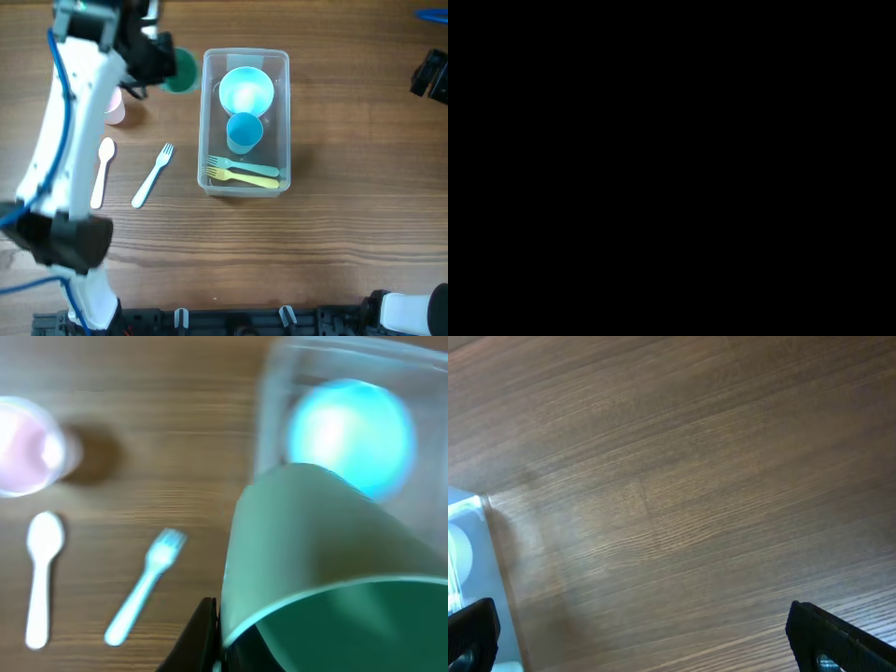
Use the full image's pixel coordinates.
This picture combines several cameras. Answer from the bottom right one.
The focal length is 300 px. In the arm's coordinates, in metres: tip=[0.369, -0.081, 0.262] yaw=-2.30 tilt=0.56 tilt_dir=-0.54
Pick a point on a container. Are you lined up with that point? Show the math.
Container: pixel (457, 568)
Spot straight below the gripper: (678, 557)
Error right in the picture ~ -0.240 m
Error up in the picture ~ -0.012 m
Picture right, in the arm's axes = (cos(yaw), sin(yaw)) = (cos(-2.30), sin(-2.30)) = (-0.666, -0.746)
Picture up, in the arm's axes = (-sin(yaw), cos(yaw)) = (0.746, -0.666)
Move = error right * picture right + error up * picture up = -0.240 * (-0.666, -0.746) + (-0.012) * (0.746, -0.666) = (0.151, 0.187) m
New position = tip + move = (0.369, -0.081) + (0.151, 0.187) = (0.520, 0.106) m
Distance to move = sqrt(0.151**2 + 0.187**2) = 0.240 m
Lined up (within 0.02 m)? 0.240 >= 0.02, so no
